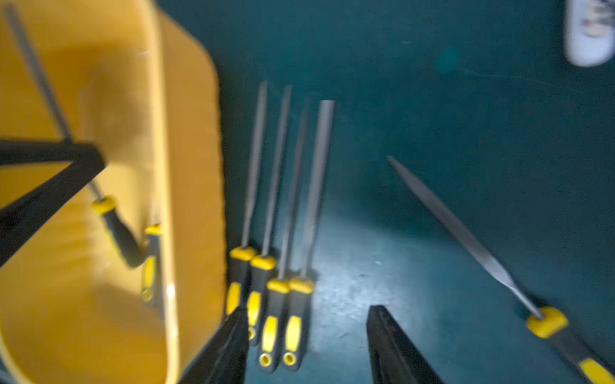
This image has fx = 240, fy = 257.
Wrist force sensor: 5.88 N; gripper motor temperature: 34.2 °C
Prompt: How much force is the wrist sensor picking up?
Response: The wrist sensor is reading 5.88 N.

Prompt: Distance of the point at 288,118 relative to the handles at 272,333?
Response: 0.145 meters.

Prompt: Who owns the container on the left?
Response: Can't tell from the photo

Prompt: Is the handles at 272,333 further back in the scene than the point at 140,305?
Response: No.

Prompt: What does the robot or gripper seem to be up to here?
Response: It seems to be collecting thin hand tools, probably files, into a container.

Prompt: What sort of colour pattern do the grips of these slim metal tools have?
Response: Black and yellow sections

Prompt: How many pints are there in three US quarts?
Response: Six pints

